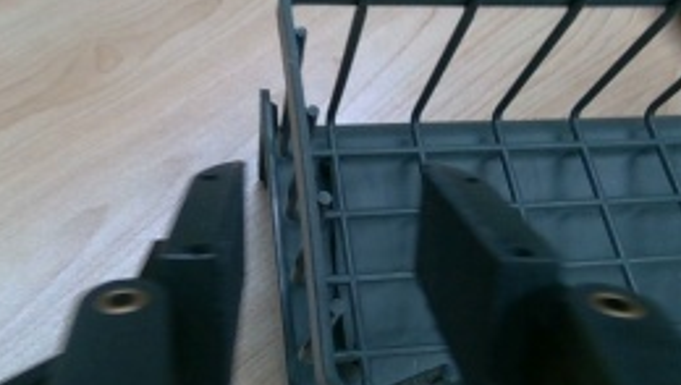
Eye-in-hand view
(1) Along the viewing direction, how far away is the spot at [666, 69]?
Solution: around 27.9 cm
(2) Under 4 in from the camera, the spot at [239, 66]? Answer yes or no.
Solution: no
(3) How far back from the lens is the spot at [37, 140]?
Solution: around 20.5 cm
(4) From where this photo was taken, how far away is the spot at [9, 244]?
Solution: around 18.7 cm
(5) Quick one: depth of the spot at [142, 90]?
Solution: around 22.3 cm
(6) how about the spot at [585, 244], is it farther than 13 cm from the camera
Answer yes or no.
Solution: yes
